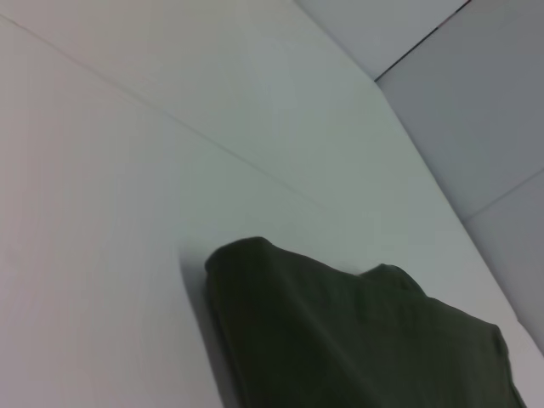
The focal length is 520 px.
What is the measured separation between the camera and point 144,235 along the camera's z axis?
24.3 centimetres

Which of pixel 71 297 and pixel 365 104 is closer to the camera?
pixel 71 297

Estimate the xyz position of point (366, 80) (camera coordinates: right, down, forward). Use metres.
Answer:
(0.205, -0.260, 1.061)

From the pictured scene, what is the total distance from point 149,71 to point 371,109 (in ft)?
2.059

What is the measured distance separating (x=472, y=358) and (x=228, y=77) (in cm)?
29.8

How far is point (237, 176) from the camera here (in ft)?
1.164

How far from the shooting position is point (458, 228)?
0.856 metres

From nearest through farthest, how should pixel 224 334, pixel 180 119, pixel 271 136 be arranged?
pixel 224 334, pixel 180 119, pixel 271 136

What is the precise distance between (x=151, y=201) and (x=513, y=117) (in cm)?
81.6

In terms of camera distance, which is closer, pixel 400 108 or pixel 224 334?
pixel 224 334

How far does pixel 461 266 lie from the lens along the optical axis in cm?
70.6

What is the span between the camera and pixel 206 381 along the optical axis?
8.53 inches

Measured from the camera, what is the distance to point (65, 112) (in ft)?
0.837

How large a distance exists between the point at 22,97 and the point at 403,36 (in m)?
0.952

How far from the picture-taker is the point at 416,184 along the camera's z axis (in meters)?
0.818

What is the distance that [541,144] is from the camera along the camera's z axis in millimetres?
859

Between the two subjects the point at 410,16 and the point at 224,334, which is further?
the point at 410,16

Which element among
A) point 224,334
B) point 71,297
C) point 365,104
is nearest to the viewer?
point 71,297

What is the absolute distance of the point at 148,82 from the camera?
1.116 feet

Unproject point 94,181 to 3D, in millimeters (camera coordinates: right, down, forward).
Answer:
(-79, -12, 239)

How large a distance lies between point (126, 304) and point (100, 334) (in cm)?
2.0

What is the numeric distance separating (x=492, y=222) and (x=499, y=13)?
0.403 metres

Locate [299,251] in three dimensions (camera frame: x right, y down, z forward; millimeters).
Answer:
(23, 30, 358)
